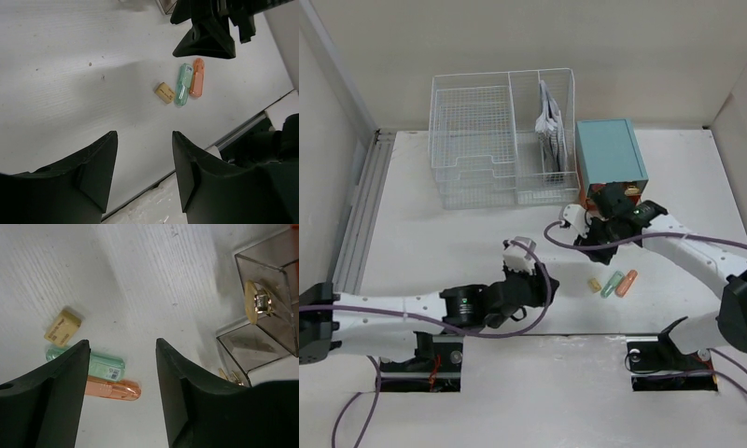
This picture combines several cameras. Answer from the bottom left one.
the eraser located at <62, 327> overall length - 3.6 centimetres.
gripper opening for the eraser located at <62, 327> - 2.3 centimetres.
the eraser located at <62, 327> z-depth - 21.4 centimetres.
